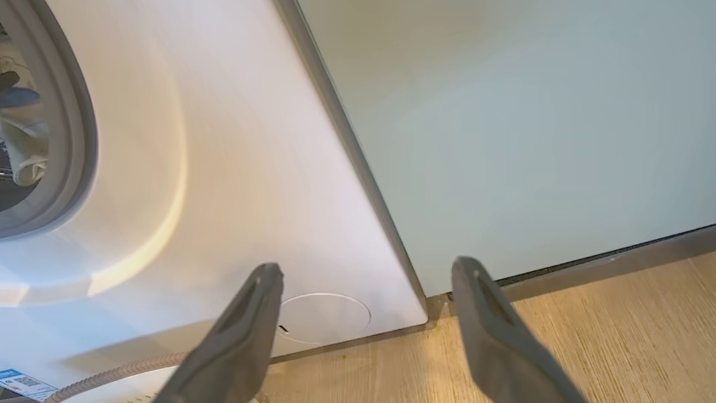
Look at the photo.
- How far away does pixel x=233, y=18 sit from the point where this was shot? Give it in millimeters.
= 235
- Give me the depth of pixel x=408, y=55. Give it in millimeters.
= 252
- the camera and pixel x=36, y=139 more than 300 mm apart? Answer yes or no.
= Yes
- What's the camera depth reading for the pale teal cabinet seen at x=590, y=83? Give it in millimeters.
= 268
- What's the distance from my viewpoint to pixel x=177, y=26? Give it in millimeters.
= 238
